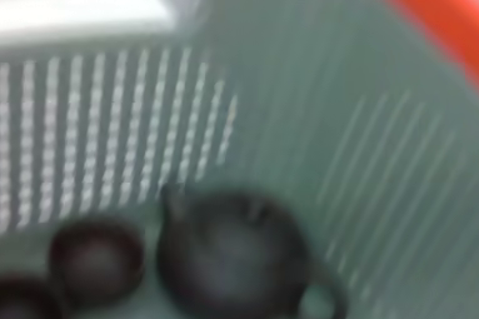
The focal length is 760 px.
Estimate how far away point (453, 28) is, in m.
0.320
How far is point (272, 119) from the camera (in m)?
0.417
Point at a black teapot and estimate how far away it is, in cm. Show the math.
Pixel: (236, 268)
Edges: (158, 255), (323, 266)
Size in pixels = √((323 − 158)² + (266 − 255)²) = 165 px
Actual size ≈ 8.9 cm
Depth = focal length × actual size / size in pixels = 760 × 8.9 / 165 = 41.0 cm
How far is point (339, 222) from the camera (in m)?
0.418
